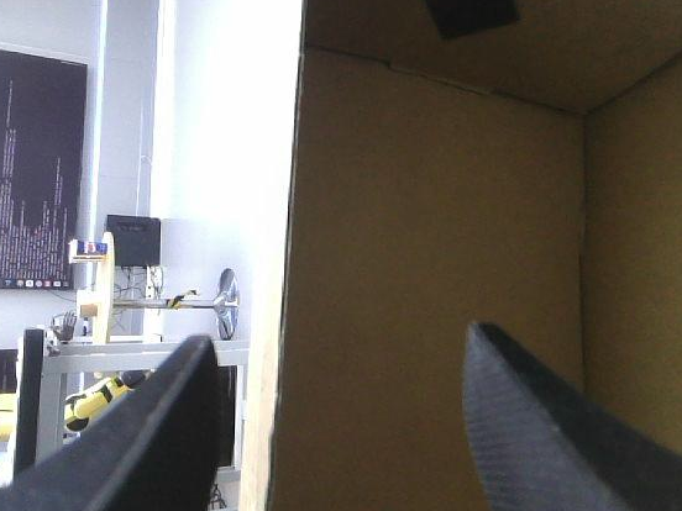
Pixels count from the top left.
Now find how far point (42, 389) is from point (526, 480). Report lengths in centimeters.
around 201 centimetres
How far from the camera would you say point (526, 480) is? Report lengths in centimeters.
around 9 centimetres
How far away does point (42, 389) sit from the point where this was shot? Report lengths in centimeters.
around 185 centimetres
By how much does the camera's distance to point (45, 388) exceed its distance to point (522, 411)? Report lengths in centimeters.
around 177 centimetres
